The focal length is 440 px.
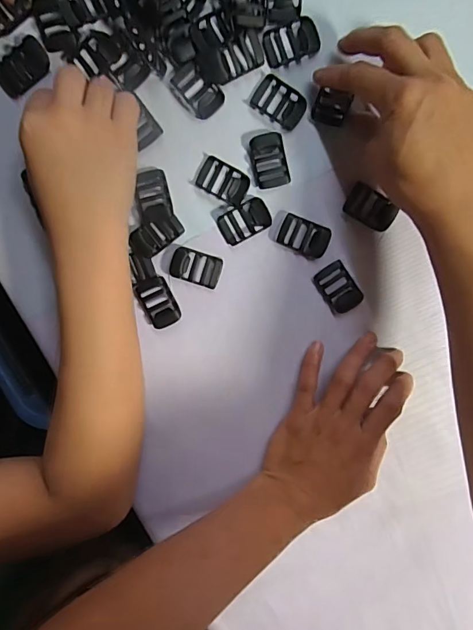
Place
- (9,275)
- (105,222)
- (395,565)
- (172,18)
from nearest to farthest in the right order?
(105,222) < (172,18) < (9,275) < (395,565)

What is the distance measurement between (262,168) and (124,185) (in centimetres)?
10.8

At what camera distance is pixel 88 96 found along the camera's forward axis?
0.277 metres

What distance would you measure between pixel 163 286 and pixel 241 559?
0.203 m

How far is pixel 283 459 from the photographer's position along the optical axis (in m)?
0.345

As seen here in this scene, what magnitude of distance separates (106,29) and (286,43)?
0.130 m

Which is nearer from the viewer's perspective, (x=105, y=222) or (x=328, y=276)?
(x=105, y=222)

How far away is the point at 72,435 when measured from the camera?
0.302m

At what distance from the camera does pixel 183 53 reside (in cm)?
31.5

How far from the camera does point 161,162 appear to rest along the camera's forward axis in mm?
332

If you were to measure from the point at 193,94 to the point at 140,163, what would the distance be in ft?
0.208

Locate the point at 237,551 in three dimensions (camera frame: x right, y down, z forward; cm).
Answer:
(0.1, 15.9, 29.6)

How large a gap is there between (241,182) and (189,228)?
0.172 ft

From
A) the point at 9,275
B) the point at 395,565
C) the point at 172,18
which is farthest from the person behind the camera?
the point at 395,565

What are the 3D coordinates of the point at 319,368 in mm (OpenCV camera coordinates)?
(66, 42, 351)

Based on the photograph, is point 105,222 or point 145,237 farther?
point 145,237

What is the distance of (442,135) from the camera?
24.9 centimetres

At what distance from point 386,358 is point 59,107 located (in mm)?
282

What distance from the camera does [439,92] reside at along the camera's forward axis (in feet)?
0.825

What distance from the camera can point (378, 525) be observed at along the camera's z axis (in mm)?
383

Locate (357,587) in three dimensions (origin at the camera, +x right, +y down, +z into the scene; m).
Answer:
(0.109, 0.244, 0.394)

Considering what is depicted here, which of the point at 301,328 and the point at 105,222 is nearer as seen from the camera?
the point at 105,222

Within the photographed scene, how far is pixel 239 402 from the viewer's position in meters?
0.366
